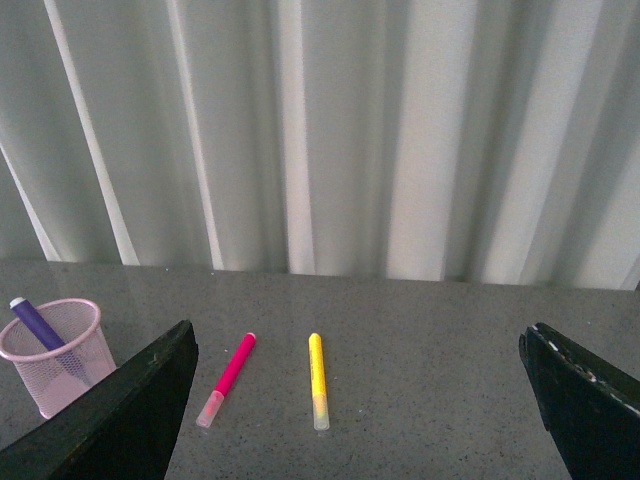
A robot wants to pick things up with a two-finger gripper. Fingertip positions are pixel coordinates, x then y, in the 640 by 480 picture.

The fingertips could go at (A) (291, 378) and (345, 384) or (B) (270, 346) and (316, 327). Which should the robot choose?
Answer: A

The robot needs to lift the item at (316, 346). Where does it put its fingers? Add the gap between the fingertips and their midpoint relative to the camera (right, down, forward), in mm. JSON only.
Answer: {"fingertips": [[302, 376], [332, 375]], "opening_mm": 35, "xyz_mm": [-3, 150, 457]}

